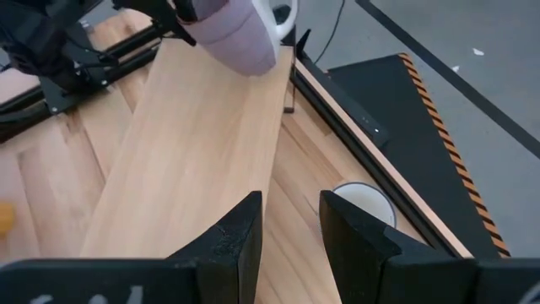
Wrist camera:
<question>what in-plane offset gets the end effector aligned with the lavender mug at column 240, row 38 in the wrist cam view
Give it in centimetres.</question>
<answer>left: 3.7 and up: 6.7</answer>
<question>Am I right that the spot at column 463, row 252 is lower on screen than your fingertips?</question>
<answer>yes</answer>
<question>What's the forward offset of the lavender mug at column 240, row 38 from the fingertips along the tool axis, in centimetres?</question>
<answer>20.0</answer>
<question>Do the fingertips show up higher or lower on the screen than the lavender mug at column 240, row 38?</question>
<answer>lower</answer>
